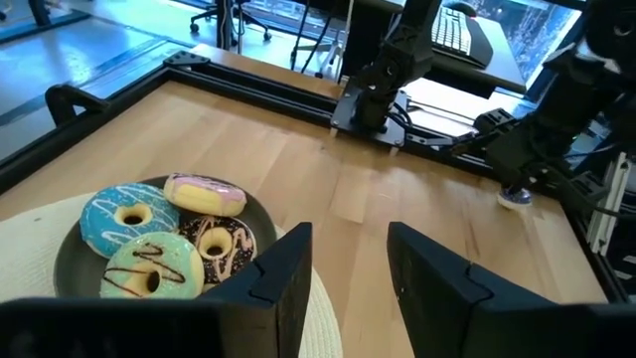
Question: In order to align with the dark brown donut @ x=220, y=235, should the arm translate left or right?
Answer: Left

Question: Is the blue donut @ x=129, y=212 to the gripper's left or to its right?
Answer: Left

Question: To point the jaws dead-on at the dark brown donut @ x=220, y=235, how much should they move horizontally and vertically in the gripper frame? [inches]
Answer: Left: 4.3 inches, down: 4.0 inches

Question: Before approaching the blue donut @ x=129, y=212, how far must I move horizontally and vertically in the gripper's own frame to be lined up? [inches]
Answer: Left: 7.7 inches, down: 3.1 inches

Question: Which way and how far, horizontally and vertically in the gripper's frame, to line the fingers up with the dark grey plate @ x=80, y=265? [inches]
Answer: Left: 8.9 inches, down: 4.4 inches

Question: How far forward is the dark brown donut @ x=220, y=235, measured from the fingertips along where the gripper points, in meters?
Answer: 0.183 meters

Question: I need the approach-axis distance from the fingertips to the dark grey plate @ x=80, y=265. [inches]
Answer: 5.8 inches

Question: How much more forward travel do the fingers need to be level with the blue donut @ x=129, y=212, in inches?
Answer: 7.3 inches

